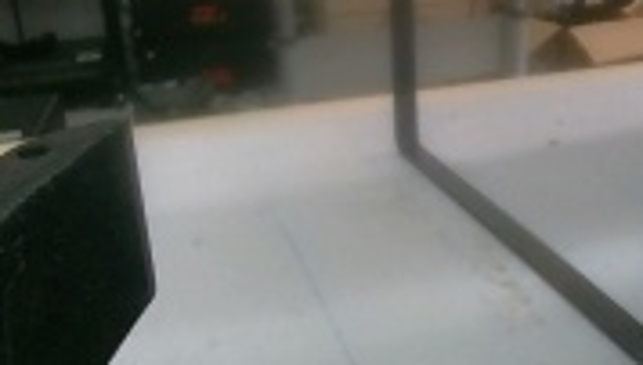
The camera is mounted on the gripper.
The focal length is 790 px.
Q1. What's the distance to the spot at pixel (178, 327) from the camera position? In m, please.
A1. 0.259 meters

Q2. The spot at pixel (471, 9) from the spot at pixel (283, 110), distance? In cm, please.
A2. 13.8 centimeters

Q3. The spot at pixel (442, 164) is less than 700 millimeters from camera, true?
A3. yes

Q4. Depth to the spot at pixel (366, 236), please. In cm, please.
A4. 30.6 centimeters

